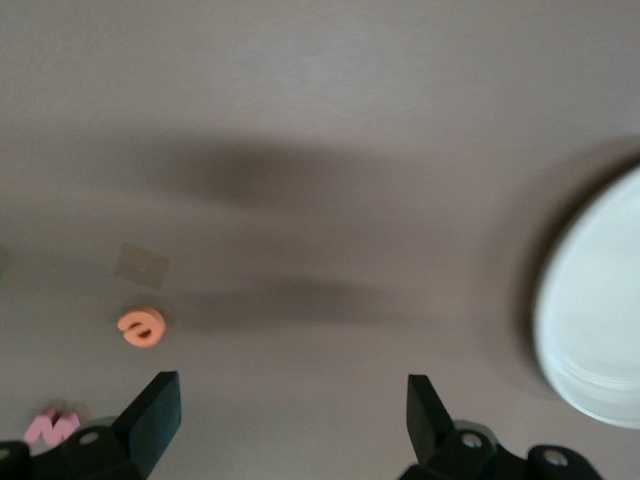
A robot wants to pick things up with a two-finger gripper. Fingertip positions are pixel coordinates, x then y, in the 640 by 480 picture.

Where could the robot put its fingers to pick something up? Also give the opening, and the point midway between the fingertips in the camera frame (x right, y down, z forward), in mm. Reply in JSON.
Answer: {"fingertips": [[110, 304], [176, 344]], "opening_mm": 48, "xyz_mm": [-115, 54, 247]}

